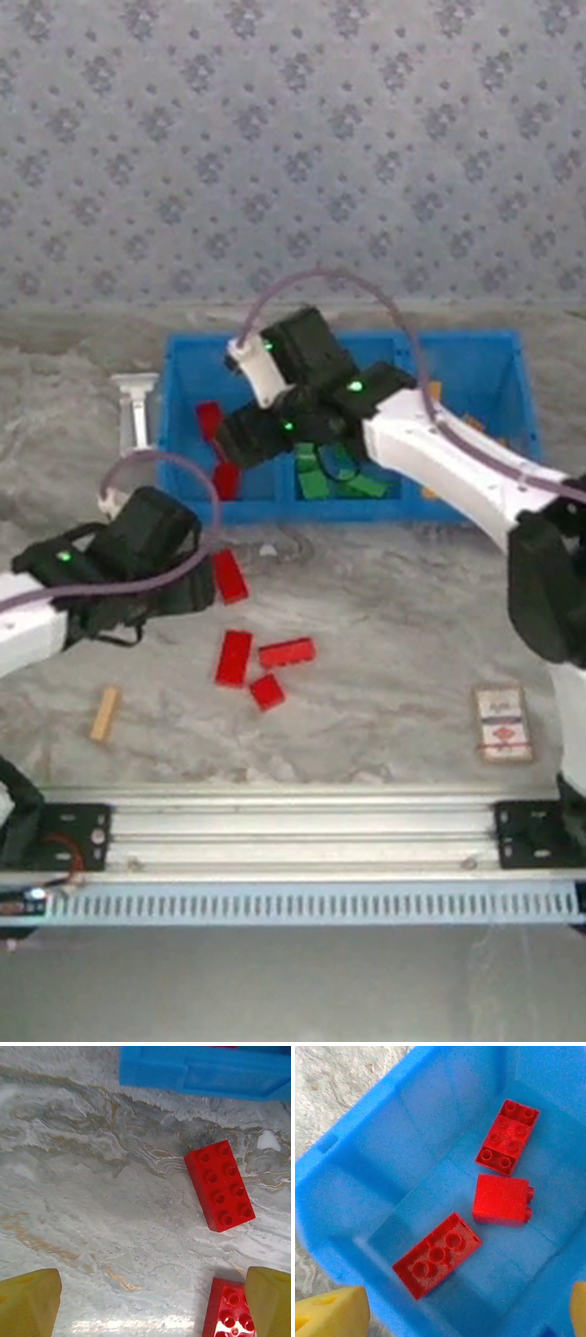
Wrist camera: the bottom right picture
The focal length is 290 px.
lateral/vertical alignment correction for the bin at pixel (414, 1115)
Left 3.4 centimetres, up 3.5 centimetres.
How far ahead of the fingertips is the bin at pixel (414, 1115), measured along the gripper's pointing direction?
~12.1 centimetres.
